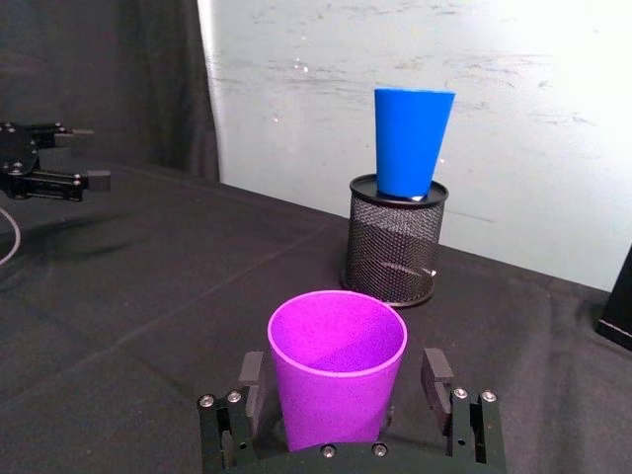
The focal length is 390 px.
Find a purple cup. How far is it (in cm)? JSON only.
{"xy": [337, 341], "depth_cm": 21.6}
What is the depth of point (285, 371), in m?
0.17
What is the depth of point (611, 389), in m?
0.26
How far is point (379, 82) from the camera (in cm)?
73.7
